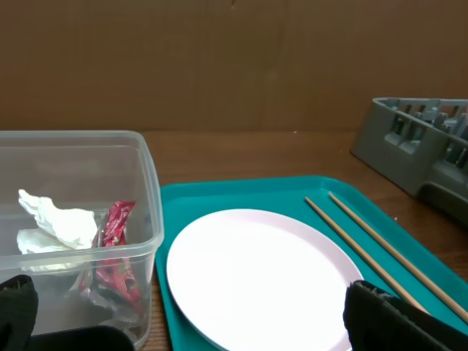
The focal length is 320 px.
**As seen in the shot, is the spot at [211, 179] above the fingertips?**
yes

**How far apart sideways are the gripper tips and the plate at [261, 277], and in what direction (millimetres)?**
right by 67 millimeters

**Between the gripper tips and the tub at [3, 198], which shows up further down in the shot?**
the gripper tips

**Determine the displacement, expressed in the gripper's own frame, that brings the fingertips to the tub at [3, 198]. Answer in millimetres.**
left by 203 millimeters; down by 98 millimeters; forward by 229 millimeters

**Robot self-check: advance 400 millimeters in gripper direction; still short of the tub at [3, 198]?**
no

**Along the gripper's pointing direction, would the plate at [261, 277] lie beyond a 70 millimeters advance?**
yes

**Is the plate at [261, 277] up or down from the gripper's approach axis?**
down

